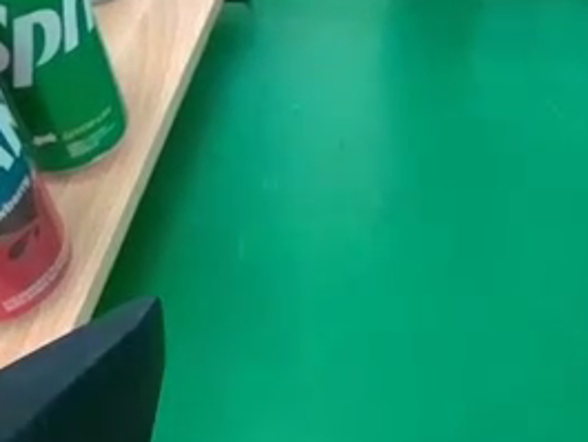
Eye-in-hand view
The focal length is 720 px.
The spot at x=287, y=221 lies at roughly 41.4 centimeters from the camera.
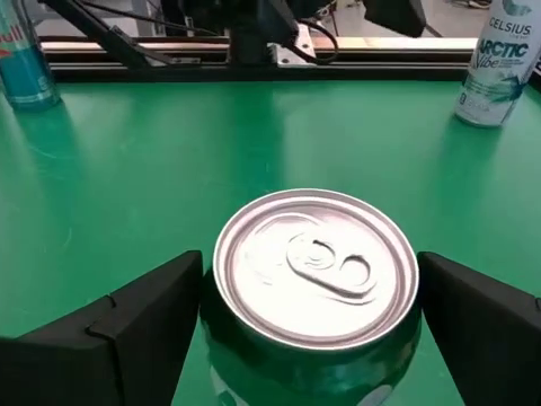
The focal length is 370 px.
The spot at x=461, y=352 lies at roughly 8.3 centimeters from the camera.
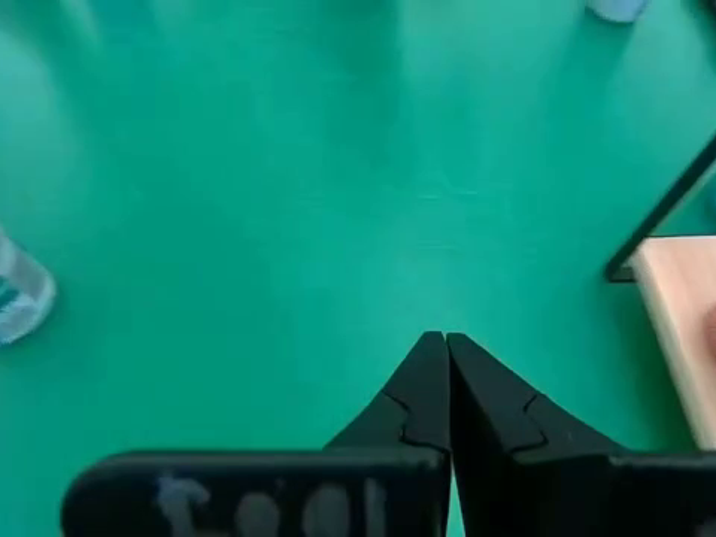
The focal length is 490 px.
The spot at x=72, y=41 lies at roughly 42.6 centimeters from the camera.
